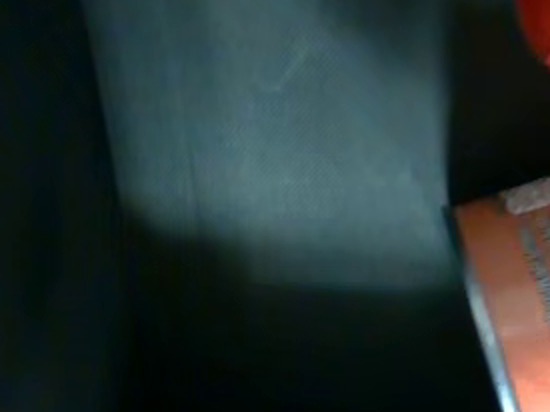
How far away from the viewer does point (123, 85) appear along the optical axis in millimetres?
153

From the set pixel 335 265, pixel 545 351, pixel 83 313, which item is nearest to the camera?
pixel 545 351

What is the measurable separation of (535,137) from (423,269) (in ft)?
0.14

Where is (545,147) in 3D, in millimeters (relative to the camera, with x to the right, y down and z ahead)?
(62, -14, 145)

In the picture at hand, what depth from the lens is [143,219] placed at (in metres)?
0.16

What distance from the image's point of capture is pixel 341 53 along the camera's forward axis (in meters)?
0.14

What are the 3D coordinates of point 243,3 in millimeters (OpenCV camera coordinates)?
(-6, -43, 144)

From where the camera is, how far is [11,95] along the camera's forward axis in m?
0.11

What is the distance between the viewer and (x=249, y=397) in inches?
6.85

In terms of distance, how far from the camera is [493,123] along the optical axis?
0.14 meters

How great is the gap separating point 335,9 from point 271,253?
59mm

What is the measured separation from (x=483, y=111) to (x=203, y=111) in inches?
2.50

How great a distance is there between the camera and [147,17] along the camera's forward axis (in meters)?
0.15

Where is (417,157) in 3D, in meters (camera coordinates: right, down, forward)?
(0.033, -0.011, 0.150)

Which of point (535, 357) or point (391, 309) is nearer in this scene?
point (535, 357)

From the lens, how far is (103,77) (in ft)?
0.50

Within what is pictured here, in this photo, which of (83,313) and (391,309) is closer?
(83,313)

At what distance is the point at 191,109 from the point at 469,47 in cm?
6.3

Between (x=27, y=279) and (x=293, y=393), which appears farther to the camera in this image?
(x=293, y=393)

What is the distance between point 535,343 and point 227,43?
9.1 cm

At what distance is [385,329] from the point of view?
16.5 centimetres

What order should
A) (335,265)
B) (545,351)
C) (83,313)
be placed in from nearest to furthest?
1. (545,351)
2. (83,313)
3. (335,265)

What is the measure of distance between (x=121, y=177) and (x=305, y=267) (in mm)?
49
